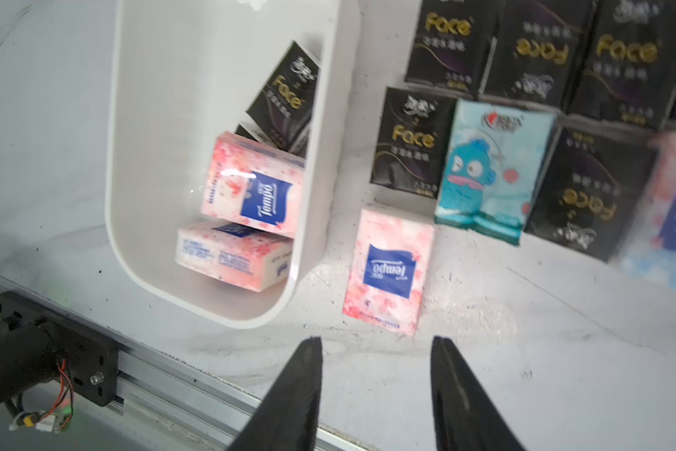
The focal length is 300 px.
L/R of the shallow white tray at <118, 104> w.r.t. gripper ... Left.
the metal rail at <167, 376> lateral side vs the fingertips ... Left.
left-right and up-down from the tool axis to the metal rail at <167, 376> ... Left: 21.3 cm and down: 20.8 cm.
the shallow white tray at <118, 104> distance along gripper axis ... 14.2 cm.
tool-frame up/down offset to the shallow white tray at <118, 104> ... Up: 4.3 cm.
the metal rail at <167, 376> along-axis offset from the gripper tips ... 12.6 cm.
